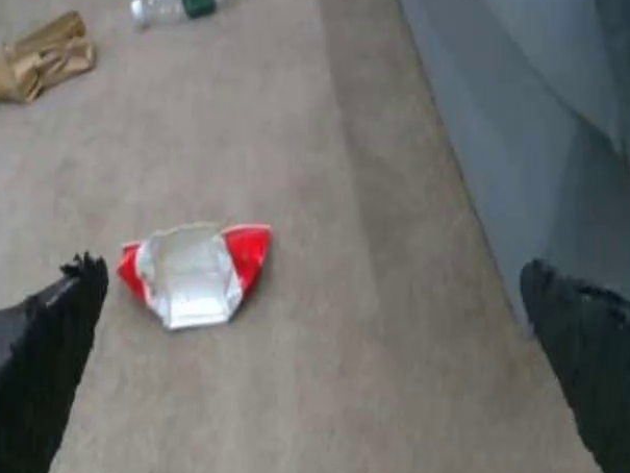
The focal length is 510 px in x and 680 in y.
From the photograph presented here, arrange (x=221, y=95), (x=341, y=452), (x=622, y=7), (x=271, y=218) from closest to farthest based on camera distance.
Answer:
(x=622, y=7) < (x=341, y=452) < (x=271, y=218) < (x=221, y=95)

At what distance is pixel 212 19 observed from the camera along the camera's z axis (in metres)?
0.90

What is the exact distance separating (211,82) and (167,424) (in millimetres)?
449

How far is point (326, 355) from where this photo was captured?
1.513 feet

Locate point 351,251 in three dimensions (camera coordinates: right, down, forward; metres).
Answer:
(0.037, 0.013, 0.535)

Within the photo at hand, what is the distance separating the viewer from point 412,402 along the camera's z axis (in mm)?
426

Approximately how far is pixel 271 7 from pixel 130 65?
9.85 inches

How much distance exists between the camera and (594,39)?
27.8cm

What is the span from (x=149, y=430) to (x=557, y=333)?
15.44 inches

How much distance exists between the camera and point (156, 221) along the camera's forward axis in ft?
1.96

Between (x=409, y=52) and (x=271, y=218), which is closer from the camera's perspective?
(x=271, y=218)

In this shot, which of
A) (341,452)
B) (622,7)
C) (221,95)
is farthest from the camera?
(221,95)

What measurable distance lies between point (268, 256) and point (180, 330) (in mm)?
110

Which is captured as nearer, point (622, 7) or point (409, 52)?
point (622, 7)

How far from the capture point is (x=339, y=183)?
60.0 centimetres

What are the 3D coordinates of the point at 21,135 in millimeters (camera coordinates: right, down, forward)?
(-448, -115, 749)

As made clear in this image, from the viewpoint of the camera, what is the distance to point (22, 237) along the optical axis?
0.61 metres

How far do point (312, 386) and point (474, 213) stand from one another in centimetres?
22.8

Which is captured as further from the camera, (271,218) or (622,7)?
(271,218)

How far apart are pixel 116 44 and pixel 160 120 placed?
246 millimetres

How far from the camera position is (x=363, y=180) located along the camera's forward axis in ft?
1.96

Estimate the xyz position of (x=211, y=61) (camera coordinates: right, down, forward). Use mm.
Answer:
(-164, -206, 809)

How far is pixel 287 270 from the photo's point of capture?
1.734 feet
